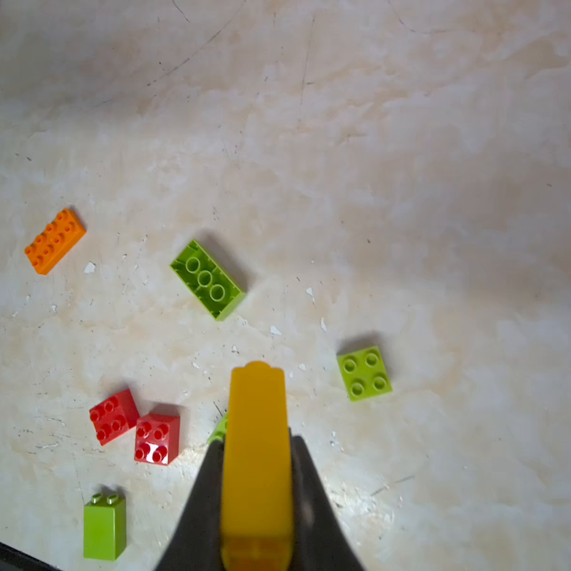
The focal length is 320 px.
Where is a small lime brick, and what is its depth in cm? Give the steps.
Position in the image: (363, 369)
Endpoints: (343, 379), (385, 368)
Apparent size = √((385 − 343)² + (379 − 368)²) = 43 px
Real size ≈ 3.1 cm
Depth = focal length × real size ÷ apparent size = 320 × 3.1 ÷ 43 = 23.1 cm
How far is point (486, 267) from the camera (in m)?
0.243
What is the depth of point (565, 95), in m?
0.245
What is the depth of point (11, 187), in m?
0.367
